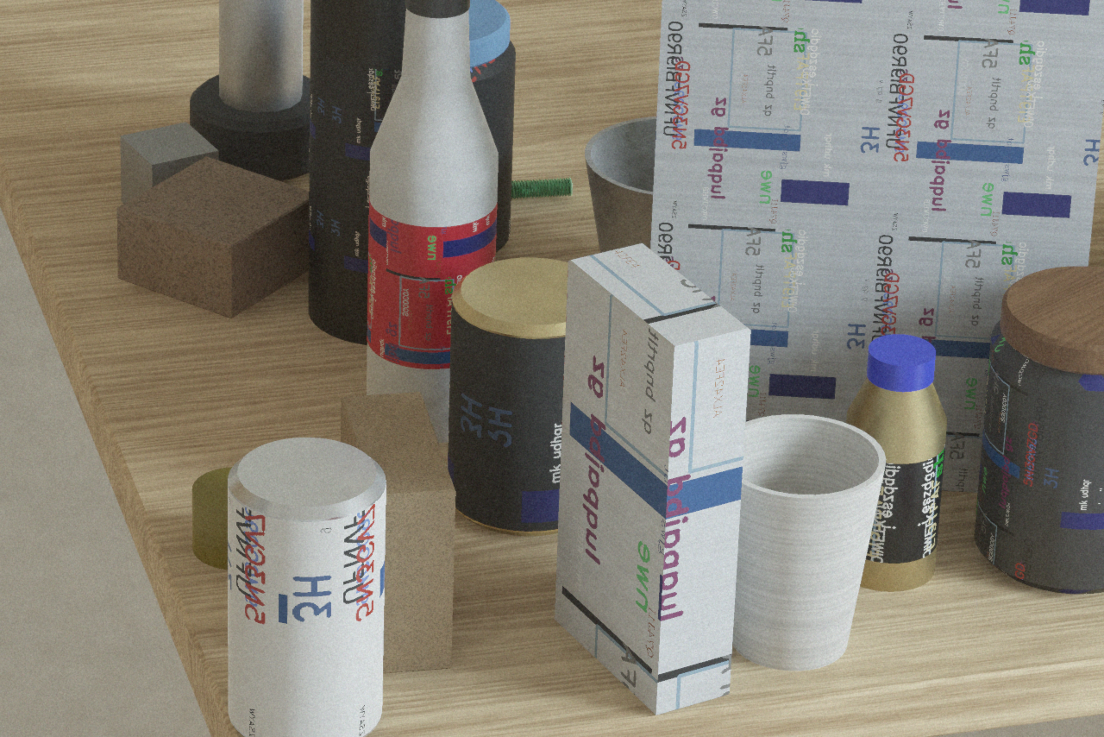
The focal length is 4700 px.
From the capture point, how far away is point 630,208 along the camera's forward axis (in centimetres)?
231.2

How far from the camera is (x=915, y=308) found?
2164 millimetres

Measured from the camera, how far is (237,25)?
2445 mm

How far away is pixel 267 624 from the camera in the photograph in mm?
1963

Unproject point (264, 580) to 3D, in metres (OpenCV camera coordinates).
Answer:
(-0.119, 0.088, 1.954)

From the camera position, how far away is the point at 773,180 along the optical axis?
213.8 centimetres

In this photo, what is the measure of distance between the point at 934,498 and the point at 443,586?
0.235m

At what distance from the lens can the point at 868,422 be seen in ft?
6.873

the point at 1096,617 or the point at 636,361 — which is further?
the point at 1096,617

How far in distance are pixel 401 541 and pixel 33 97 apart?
0.616 m

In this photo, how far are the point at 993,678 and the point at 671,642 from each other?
0.154m

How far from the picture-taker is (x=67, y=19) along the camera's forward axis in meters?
2.646

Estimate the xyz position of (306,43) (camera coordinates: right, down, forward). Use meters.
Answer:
(-0.137, -0.181, 2.627)

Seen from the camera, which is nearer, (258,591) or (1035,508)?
(258,591)

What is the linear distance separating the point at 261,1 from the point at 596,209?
0.227m

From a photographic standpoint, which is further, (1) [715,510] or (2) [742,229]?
(2) [742,229]

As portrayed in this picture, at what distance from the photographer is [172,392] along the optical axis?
227.0cm
